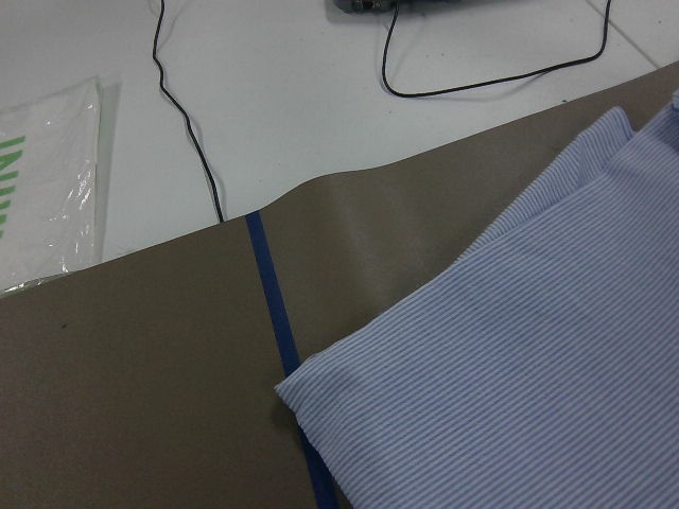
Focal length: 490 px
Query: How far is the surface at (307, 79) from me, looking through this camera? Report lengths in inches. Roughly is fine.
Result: 22
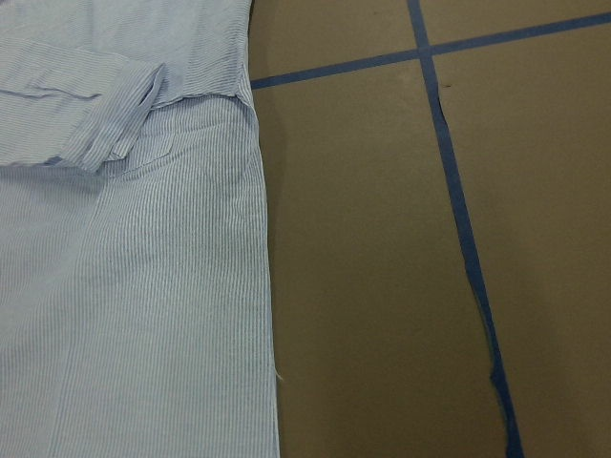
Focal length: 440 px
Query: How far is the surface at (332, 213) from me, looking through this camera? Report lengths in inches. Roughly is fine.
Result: 13
